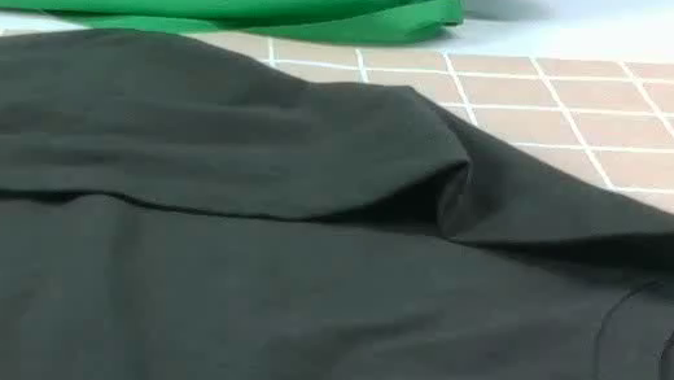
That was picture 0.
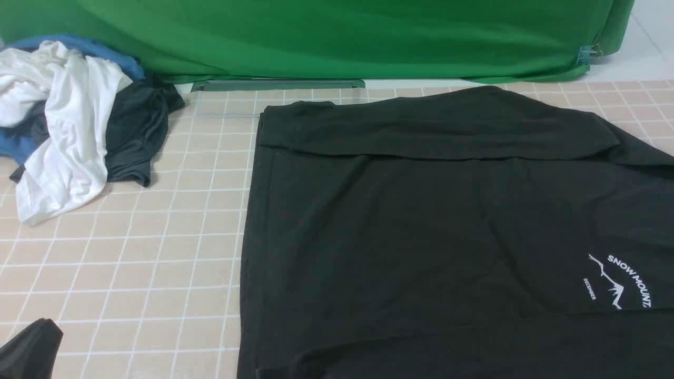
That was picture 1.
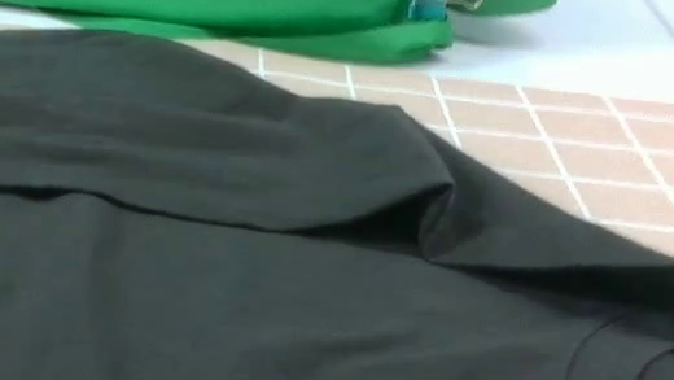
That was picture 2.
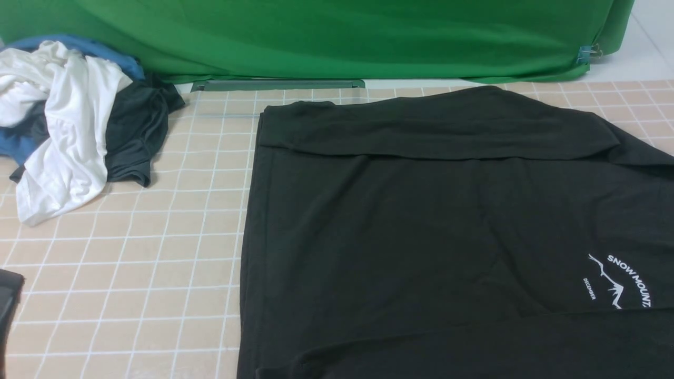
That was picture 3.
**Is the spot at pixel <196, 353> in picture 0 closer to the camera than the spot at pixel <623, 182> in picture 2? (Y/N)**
Y

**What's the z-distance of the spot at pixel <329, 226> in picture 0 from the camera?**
47 centimetres

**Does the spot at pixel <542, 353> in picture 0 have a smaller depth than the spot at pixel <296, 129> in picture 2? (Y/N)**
Y

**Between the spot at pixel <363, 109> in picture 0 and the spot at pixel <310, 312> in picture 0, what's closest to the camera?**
The spot at pixel <310, 312> in picture 0

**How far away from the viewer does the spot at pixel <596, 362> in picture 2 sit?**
43 centimetres

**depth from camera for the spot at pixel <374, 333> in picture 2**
43 centimetres

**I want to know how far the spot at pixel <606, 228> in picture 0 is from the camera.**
46 centimetres

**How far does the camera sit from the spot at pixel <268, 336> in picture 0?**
41 centimetres

